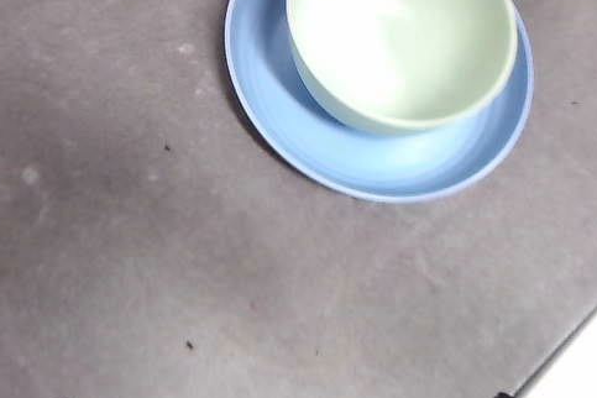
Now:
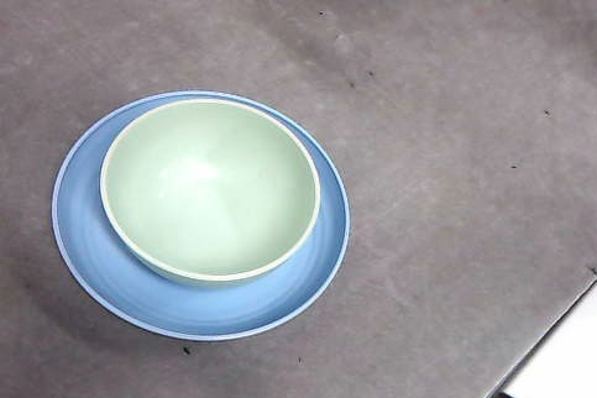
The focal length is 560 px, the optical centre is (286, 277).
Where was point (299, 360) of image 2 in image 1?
[317, 352]
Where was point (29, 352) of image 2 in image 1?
[12, 354]
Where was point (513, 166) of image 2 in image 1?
[573, 101]
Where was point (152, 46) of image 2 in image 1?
out of view
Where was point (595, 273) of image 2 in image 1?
out of view
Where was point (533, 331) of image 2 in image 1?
[578, 311]
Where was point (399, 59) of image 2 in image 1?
out of view
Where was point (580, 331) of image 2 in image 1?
out of view
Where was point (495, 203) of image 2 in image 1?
[548, 151]
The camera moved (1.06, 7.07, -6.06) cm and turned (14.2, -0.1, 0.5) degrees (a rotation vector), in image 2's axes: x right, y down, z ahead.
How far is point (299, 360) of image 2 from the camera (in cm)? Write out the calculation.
Same point in image 1: (317, 352)
Lens distortion: small
With the camera's turn undone = (317, 352) rotated by (-14.2, 0.1, -0.5) degrees = (321, 501)
Disparity in y = 501 - 360 = 141 px
Pixels from centre = 501 - 277 = 224 px
Depth = (focal length * move down - pixels from centre * move ahead) / disparity = (560 * 7.07 - 224 * (-6.06)) / 141 = (3959.2 - (-1357.44)) / 141 = 5316.64 / 141 = 37.7 cm
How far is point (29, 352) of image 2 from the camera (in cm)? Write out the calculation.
Same point in image 1: (12, 354)
Lens distortion: small
With the camera's turn undone = (12, 354) rotated by (-14.2, 0.1, -0.5) degrees = (-4, 506)
Disparity in y = 506 - 352 = 154 px
Pixels from centre = 506 - 277 = 229 px
Depth = (focal length * move down - pixels from centre * move ahead) / disparity = (560 * 7.07 - 229 * (-6.06)) / 154 = (3959.2 - (-1387.74)) / 154 = 5346.94 / 154 = 34.7 cm
